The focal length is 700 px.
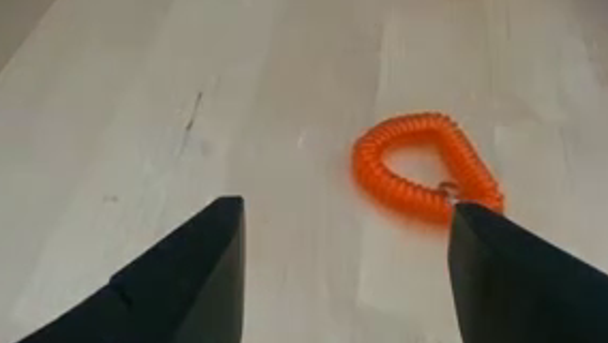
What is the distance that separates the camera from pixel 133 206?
8.81 inches

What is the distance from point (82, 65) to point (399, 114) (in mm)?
125

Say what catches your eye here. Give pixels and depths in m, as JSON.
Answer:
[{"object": "wooden table", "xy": [16, 101], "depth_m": 0.248}]

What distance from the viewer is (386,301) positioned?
21.3 cm

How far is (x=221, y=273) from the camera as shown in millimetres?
83

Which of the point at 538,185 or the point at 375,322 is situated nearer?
the point at 375,322

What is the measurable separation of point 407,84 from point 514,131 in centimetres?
4.6

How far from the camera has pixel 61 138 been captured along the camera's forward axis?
0.238 metres

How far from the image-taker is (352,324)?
206 millimetres

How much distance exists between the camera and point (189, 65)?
27.5 cm

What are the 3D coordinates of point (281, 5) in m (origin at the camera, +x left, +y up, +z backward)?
(0.011, 0.076, -0.311)

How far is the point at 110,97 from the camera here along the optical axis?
0.840 feet

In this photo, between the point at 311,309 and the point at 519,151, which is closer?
the point at 311,309

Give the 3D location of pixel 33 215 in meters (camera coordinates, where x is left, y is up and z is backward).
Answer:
(0.085, -0.013, -0.216)

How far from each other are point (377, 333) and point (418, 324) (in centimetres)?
1.3

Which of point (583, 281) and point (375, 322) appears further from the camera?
point (375, 322)

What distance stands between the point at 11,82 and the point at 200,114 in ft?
0.237

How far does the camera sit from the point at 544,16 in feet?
1.097
